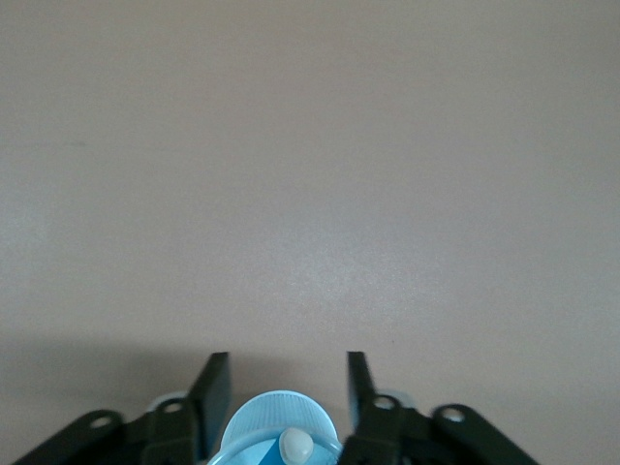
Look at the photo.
Does the light blue cup @ <250, 440> lie on the left-hand or right-hand side of the gripper? -> left
Tell me how far into the scene the light blue cup @ <250, 440> sits, measured from the camera. -> about 0.168 meters
